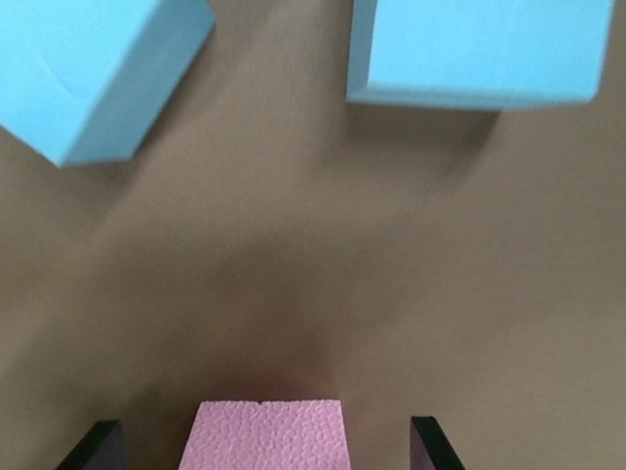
(1) How far away from the viewer does the point at (133, 24) sit?
Solution: 121 mm
(2) How far away from the viewer does the point at (505, 120) sit?
Solution: 187 mm
(3) How far away from the viewer does the point at (273, 445) sit?
Solution: 178 mm
(4) How far away from the viewer does the point at (24, 432) sit?
Solution: 207 mm
(5) How far away from the viewer does the point at (313, 39) sit?
Solution: 179 mm
